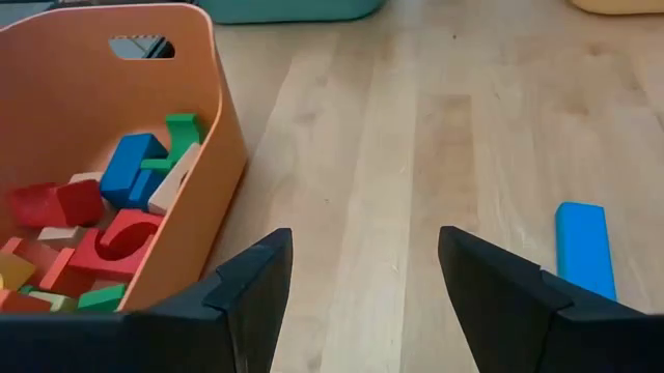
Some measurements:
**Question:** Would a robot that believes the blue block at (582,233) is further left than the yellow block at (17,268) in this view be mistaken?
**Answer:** Yes.

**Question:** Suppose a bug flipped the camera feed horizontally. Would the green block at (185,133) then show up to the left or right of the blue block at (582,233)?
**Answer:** Right.

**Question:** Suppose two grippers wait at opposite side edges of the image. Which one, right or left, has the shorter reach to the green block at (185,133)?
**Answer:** Left.

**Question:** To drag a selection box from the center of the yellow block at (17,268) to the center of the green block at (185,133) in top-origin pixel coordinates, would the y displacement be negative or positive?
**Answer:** Negative.

